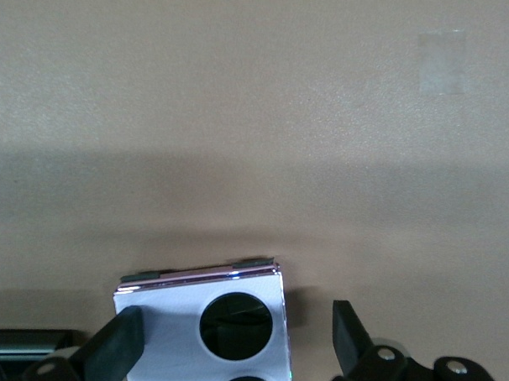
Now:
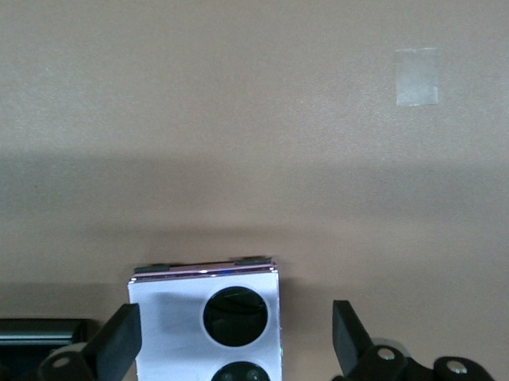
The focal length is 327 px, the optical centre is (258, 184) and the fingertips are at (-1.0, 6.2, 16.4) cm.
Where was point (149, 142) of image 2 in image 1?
[143, 132]
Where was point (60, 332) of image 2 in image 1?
[41, 346]
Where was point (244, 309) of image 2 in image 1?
[245, 319]
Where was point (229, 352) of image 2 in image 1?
[231, 367]
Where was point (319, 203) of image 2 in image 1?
[332, 202]
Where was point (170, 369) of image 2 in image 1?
out of view
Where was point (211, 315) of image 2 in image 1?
[209, 326]
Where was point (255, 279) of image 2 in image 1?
[256, 282]
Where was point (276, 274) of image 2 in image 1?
[280, 277]
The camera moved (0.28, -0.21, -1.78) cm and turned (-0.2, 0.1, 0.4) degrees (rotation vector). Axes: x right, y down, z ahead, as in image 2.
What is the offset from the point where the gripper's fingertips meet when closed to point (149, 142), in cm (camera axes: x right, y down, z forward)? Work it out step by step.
In image 1: (143, 132)
Lens distortion: small
Corrected for the turn = (143, 132) rotated by (0.2, -0.1, -0.4) degrees = (142, 132)
Disparity in y = 132 - 142 = -10 px
Pixels from centre = 132 - 184 = -52 px
Depth = (focal length * move down - pixels from centre * move ahead) / disparity = (327 * (-0.21) - (-52) * (-1.78)) / (-10) = (-68.67 - 92.56) / (-10) = -161.23 / (-10) = 16.1 cm
Right of the camera = (x - centre x) * depth / focal length = (149 - 258) * 16.1 / 327 = -5.4 cm
Down from the camera = (y - centre y) * depth / focal length = (142 - 184) * 16.1 / 327 = -2.1 cm
From the fingertips = (right, down, depth) - fingertips = (-5.4, -2.1, 16.1) - (-1.0, 6.2, 16.4) = (-4.4, -8.3, -0.3) cm
Is that point where the fingertips would close? no
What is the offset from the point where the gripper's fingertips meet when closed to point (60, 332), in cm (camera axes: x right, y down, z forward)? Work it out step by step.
In image 1: (41, 346)
Lens distortion: small
Corrected for the turn = (41, 346) rotated by (0.2, -0.1, -0.4) degrees = (42, 346)
Disparity in x = 42 - 60 = -18 px
Pixels from centre = 42 - 258 = -216 px
Depth = (focal length * move right - pixels from centre * move ahead) / disparity = (327 * 0.28 - (-216) * (-1.78)) / (-18) = (91.56 - 384.48) / (-18) = -292.92 / (-18) = 16.3 cm
Right of the camera = (x - centre x) * depth / focal length = (60 - 258) * 16.3 / 327 = -9.9 cm
Down from the camera = (y - centre y) * depth / focal length = (332 - 184) * 16.3 / 327 = 7.4 cm
From the fingertips = (right, down, depth) - fingertips = (-9.9, 7.4, 16.3) - (-1.0, 6.2, 16.4) = (-8.9, 1.2, -0.1) cm
Is that point where the fingertips would close? no
